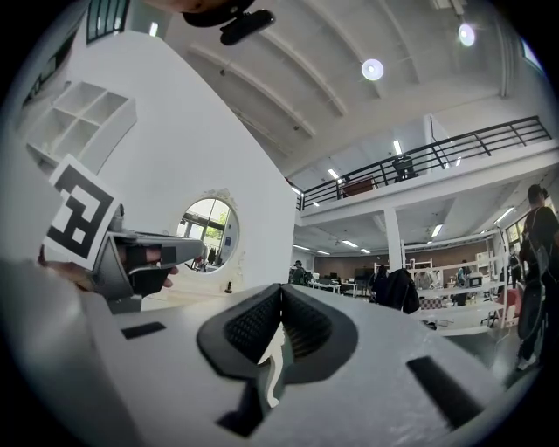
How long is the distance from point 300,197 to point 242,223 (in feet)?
11.087

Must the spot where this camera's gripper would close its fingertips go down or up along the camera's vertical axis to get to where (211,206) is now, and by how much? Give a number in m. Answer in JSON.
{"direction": "up", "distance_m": 0.162}

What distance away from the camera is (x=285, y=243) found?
143.8cm

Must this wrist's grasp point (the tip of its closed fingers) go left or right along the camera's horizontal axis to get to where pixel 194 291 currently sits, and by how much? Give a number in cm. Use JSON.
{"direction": "left", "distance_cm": 58.8}

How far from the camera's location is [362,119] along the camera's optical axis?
311.2 cm

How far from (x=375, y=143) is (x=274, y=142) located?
12.052 feet

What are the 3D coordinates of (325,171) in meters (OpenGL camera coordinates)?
(1.854, 2.046, -5.186)

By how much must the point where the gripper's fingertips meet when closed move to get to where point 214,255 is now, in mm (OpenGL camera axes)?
(-501, -215, -815)

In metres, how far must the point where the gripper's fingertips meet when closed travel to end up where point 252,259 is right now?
1.104

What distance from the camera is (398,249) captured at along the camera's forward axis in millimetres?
1847

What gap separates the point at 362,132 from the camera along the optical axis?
3161 mm

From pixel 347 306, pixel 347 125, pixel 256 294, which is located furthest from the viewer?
pixel 347 125

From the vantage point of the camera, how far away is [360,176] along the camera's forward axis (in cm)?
308.8

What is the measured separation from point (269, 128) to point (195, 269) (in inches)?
206.61

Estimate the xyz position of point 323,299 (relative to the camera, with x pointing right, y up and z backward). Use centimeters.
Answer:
(2.8, -5.4, -7.8)

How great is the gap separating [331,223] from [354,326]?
12.270 ft

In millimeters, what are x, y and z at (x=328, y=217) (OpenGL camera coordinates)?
(1207, 60, -3219)

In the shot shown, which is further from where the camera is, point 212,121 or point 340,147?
point 340,147

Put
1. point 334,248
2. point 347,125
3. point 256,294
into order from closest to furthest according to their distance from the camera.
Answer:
point 256,294 → point 347,125 → point 334,248

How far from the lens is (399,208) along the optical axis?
6.805ft

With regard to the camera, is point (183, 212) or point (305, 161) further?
point (305, 161)

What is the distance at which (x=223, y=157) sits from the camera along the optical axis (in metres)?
1.075

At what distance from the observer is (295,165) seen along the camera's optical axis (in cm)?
501.0

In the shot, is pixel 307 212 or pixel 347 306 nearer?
pixel 347 306

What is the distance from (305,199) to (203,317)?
4299mm

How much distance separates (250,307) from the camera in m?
0.070

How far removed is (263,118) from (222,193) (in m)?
4.599
